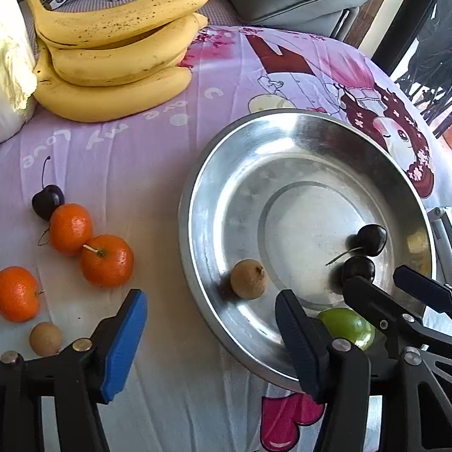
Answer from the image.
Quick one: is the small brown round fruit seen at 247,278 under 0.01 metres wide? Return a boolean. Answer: False
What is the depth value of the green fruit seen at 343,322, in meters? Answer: Approximately 0.151 metres
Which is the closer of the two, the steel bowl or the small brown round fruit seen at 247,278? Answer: The small brown round fruit
